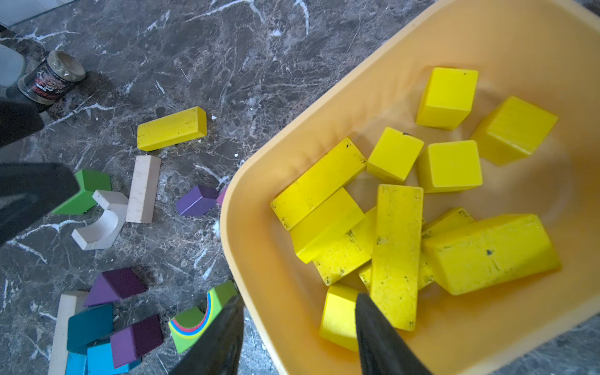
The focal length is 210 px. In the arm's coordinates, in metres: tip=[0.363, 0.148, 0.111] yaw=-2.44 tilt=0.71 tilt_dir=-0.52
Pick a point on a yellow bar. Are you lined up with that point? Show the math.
Yellow bar: pixel (182, 127)
Going straight down, the gripper lands at: (328, 272)
Offset right in the image ~ -0.165 m
Offset up in the image ~ 0.139 m
Image right, in the arm's axes = (cos(yaw), sin(yaw)) = (cos(-2.44), sin(-2.44)) = (-0.764, -0.645)
Image up, in the arm's axes = (-sin(yaw), cos(yaw)) = (0.645, -0.764)
Move = offset right * image right + offset up * image up = -0.165 * (-0.764, -0.645) + 0.139 * (0.645, -0.764) = (0.216, 0.000) m
Goal = tip + move = (0.363, 0.148) + (0.216, 0.000) = (0.579, 0.148) m
Distance to move = sqrt(0.216**2 + 0.000**2) = 0.216 m
Lined up (within 0.02 m)? 0.216 >= 0.02, so no
